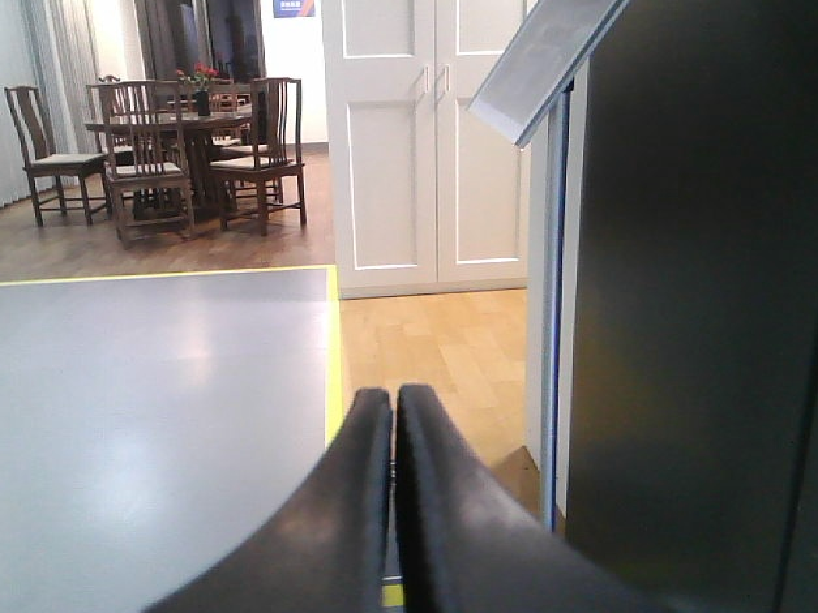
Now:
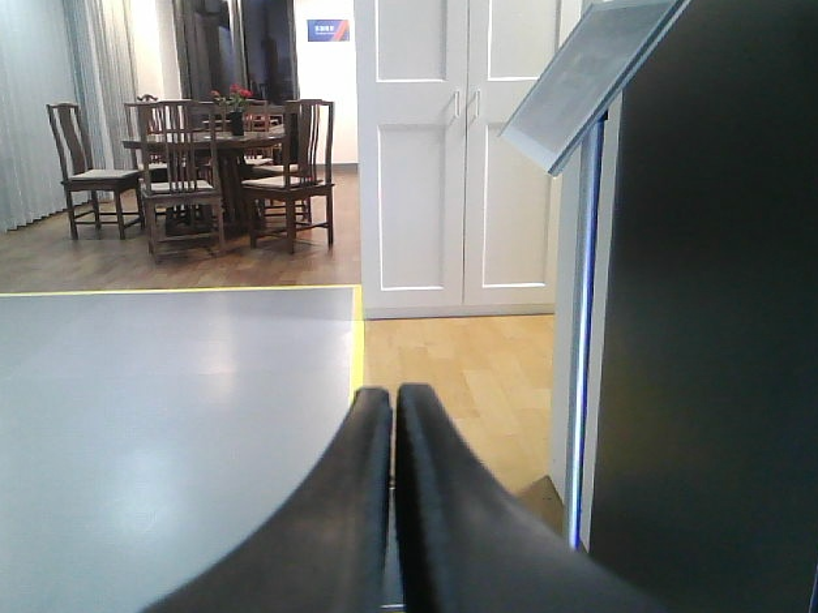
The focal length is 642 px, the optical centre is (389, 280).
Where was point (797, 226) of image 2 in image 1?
[761, 193]
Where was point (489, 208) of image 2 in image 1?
[461, 184]
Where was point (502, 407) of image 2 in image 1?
[479, 381]
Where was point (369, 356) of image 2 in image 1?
[346, 336]
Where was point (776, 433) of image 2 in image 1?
[743, 397]
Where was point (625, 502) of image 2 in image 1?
[599, 470]
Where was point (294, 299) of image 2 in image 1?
[268, 281]
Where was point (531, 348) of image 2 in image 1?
[506, 323]
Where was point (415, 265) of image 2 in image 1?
[389, 243]
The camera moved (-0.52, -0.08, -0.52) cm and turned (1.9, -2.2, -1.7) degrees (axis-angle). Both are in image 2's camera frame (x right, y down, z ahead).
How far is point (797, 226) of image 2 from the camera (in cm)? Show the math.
In image 1: (761, 193)
Lens distortion: small
Corrected for the turn = (761, 193) rotated by (-1.9, 2.2, 1.7) degrees = (795, 224)
Parallax in x = 795 − 797 = -2 px, too small to triangulate
Depth by eye ≈ 64.4 cm
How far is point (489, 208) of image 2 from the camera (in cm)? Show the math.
In image 1: (461, 184)
Lens distortion: small
Corrected for the turn = (461, 184) rotated by (-1.9, 2.2, 1.7) degrees = (488, 208)
Parallax in x = 488 − 489 = -1 px, too small to triangulate
Depth by eye ≈ 264.7 cm
